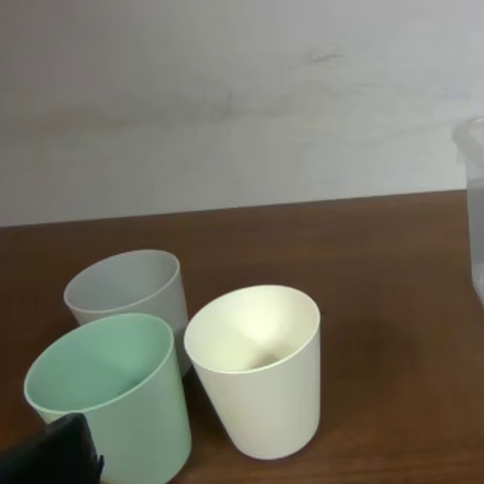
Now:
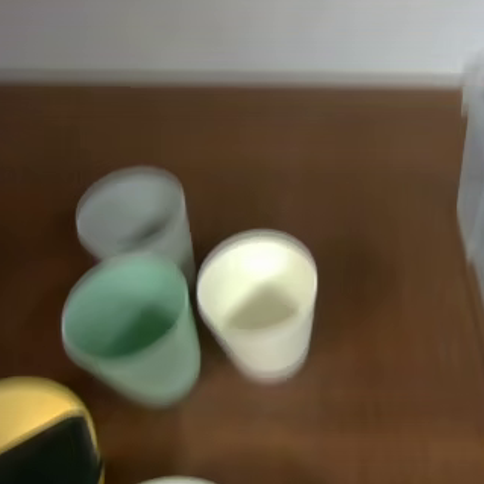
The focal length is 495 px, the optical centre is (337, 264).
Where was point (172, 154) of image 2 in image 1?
hidden
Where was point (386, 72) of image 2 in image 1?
[386, 187]
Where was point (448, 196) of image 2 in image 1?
[461, 272]
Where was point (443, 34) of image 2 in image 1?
[435, 146]
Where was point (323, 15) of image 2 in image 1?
[323, 141]
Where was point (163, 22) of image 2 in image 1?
[179, 160]
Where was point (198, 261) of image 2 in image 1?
hidden
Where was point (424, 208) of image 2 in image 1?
[437, 284]
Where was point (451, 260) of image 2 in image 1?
[474, 324]
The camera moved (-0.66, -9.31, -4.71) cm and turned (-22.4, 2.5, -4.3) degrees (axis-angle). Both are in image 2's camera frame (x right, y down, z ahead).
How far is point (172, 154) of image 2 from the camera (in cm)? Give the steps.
In image 1: hidden, so can't triangulate
Depth ≈ 51.0 cm
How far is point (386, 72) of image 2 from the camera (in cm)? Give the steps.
In image 1: (386, 187)
Lens distortion: small
Corrected for the turn = (386, 187) rotated by (22.4, -2.5, 4.3) degrees = (384, -31)
Parallax in y = -31 - 72 = -103 px
Pixels from centre = -31 - 264 = -295 px
Depth = (focal length · move down - pixels from centre · move ahead) / parallax = (495 · (-9.31) - (-295) · (-4.71)) / (-103) = (-4608.45 - 1389.45) / (-103) = -5997.9 / (-103) = 58.2 cm
